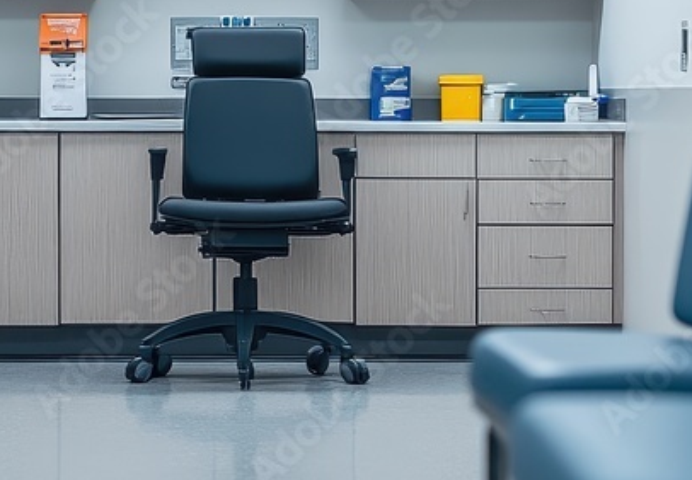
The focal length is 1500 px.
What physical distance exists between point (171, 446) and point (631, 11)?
7.98ft

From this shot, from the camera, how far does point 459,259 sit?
5.48 m

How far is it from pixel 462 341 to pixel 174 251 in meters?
1.13

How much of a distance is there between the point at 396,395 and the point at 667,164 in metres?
1.16

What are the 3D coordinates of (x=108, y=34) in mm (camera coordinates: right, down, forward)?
(-937, -809, 5828)

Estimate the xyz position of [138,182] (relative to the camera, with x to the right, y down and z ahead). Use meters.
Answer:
(-0.75, -0.20, 5.36)

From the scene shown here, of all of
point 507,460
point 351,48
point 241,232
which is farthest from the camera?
point 351,48

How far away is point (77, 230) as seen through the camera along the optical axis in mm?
5350

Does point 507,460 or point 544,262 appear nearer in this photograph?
point 507,460

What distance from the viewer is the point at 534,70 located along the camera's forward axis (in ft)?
19.6

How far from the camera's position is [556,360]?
2032mm

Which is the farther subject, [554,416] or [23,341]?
[23,341]

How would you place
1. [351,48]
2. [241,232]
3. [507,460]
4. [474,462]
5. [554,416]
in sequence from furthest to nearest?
1. [351,48]
2. [241,232]
3. [474,462]
4. [507,460]
5. [554,416]

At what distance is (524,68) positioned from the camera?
19.6 ft

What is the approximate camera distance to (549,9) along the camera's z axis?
19.6 ft

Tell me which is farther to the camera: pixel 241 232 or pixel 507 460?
pixel 241 232

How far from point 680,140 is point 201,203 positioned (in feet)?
5.07

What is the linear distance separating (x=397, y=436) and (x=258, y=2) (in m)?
2.26

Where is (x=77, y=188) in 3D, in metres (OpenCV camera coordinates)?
(-0.96, -0.18, 5.33)

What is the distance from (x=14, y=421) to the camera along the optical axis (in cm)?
437

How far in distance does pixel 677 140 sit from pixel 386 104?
126cm

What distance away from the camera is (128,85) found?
5.85 meters

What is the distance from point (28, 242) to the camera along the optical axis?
534 centimetres
